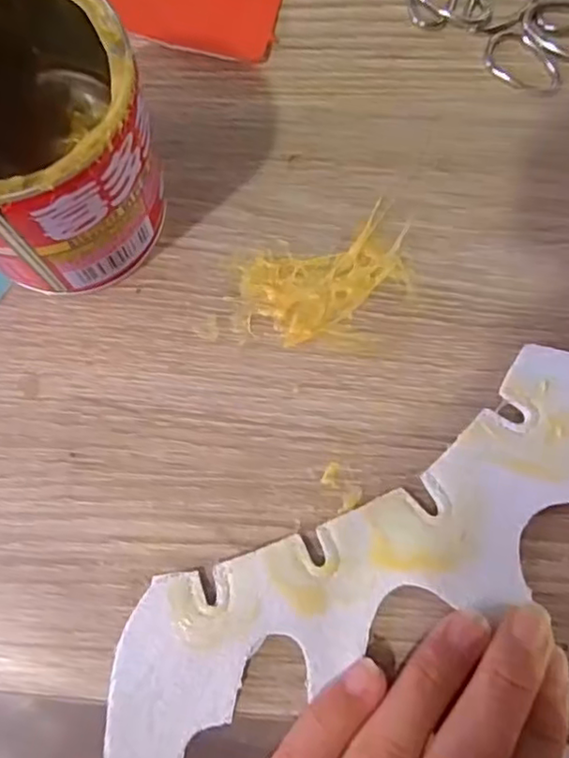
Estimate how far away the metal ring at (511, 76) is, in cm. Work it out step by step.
Opposite edges: (490, 37), (554, 92)
True size ~ 2.9 cm
Size in the image = sqrt((554 - 490)**2 + (92 - 37)**2) = 84 px
Focal length ~ 610 px
Depth = focal length * true size / size in the image = 610 * 2.9 / 84 = 21.1 cm
